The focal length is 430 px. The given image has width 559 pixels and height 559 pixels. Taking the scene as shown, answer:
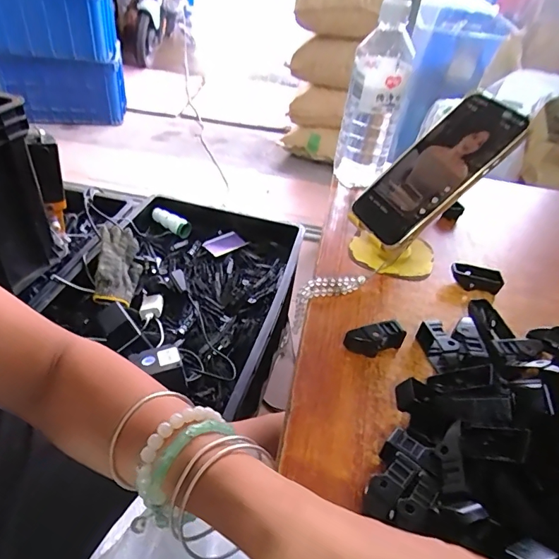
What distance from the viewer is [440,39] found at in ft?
5.282

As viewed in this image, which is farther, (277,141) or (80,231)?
(277,141)

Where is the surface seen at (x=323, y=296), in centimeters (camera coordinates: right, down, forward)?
(4.3, 1.7, 42.8)

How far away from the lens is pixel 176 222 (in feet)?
3.473

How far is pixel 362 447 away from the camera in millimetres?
307

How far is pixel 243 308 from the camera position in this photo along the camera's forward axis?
89.6cm

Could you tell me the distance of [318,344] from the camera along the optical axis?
14.85 inches

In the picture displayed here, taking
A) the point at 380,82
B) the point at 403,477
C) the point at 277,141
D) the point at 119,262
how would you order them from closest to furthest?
the point at 403,477
the point at 380,82
the point at 119,262
the point at 277,141

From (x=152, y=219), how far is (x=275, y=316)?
442 mm

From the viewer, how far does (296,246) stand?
103.9cm

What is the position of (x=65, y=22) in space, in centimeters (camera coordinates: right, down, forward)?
(-97.5, -116.5, 196.3)

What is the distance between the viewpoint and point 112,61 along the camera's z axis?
210.6cm

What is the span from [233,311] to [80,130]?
172.8 cm

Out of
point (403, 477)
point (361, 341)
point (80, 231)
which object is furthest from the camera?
point (80, 231)

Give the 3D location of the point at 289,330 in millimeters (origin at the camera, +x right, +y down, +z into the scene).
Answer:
(24, 140, 1169)

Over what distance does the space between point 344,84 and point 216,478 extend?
71.11 inches

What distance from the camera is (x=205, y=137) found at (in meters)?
2.312

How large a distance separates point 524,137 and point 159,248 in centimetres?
78.9

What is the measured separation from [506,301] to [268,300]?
0.506 metres

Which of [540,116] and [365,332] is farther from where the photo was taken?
[540,116]

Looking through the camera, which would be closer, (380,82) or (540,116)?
(380,82)

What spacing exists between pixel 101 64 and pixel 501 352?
2.252 m

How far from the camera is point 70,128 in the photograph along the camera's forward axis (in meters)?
2.135
